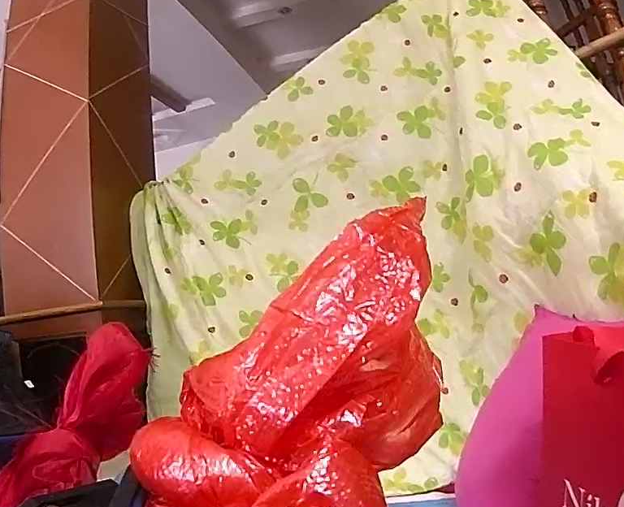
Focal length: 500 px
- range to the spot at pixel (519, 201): 0.9 m.
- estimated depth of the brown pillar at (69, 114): 1.3 m.
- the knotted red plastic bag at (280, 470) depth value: 0.1 m.
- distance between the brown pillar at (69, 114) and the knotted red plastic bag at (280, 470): 1.4 m.
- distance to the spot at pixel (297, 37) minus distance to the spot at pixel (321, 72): 2.4 m.
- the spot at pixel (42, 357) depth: 1.2 m.
